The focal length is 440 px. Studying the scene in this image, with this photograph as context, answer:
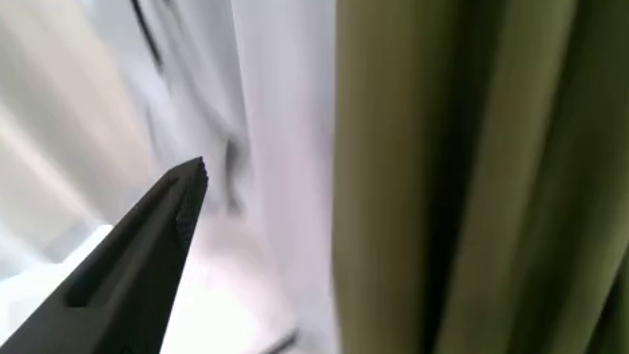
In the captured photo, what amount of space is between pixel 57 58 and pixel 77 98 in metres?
0.095

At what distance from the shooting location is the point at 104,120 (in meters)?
1.032

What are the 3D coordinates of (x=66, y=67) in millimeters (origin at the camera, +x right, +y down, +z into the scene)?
(-510, -225, 932)

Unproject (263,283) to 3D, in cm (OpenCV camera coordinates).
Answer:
(-11.7, 24.7, 102.2)

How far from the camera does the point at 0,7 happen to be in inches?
32.46

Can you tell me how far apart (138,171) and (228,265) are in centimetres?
34.3

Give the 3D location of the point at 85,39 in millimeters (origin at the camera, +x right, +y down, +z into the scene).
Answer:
(-465, -280, 919)

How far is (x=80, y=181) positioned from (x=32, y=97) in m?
0.223

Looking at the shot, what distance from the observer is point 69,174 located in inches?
41.26

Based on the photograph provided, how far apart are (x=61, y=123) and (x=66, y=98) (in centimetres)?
5.7

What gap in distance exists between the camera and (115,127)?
1.055m

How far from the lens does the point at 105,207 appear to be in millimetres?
1135

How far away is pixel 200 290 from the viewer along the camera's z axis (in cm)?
103.6

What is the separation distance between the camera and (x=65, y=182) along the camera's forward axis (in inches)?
41.66

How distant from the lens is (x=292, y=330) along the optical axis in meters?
0.929

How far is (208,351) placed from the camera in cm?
92.6
